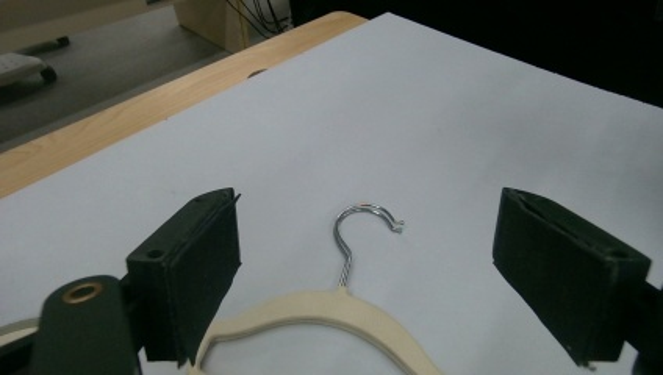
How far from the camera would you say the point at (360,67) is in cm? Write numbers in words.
forty-three centimetres
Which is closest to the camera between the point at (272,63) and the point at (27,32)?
the point at (272,63)
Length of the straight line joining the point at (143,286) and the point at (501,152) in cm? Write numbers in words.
thirty-four centimetres
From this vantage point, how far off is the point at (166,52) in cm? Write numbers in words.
one hundred sixty-eight centimetres
